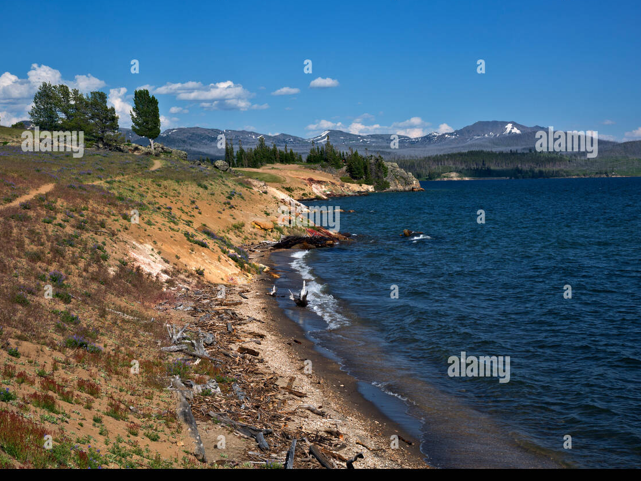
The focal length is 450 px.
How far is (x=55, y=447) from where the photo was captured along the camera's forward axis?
10.2m

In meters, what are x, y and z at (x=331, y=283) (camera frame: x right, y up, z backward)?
(0.99, -3.94, -41.63)

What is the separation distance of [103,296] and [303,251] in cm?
3589

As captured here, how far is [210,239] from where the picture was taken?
45286mm

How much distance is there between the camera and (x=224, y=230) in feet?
184

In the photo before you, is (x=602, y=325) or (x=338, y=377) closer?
(x=338, y=377)

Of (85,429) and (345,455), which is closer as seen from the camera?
(85,429)

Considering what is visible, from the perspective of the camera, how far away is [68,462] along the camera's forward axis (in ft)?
32.5

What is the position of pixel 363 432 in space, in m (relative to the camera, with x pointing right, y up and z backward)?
(1.57, -7.08, -16.64)

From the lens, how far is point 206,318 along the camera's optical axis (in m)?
26.6

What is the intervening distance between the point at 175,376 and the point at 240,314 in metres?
11.7

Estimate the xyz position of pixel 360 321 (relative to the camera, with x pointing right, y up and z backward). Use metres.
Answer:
(2.76, -5.55, -31.07)

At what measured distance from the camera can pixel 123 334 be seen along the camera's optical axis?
20358 millimetres

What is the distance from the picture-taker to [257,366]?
69.2 feet

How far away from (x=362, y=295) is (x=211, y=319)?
48.3 ft

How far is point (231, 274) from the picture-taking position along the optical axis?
39.0m

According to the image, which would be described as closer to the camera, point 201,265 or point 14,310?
point 14,310

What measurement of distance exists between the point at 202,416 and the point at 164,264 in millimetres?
20983

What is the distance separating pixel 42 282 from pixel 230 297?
12977mm

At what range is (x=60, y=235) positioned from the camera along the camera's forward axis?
28.7m

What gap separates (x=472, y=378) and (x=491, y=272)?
24.8 metres

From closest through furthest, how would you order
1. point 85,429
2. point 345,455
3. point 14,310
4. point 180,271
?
point 85,429, point 345,455, point 14,310, point 180,271

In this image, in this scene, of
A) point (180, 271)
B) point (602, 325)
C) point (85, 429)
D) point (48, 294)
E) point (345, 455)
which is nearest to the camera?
point (85, 429)
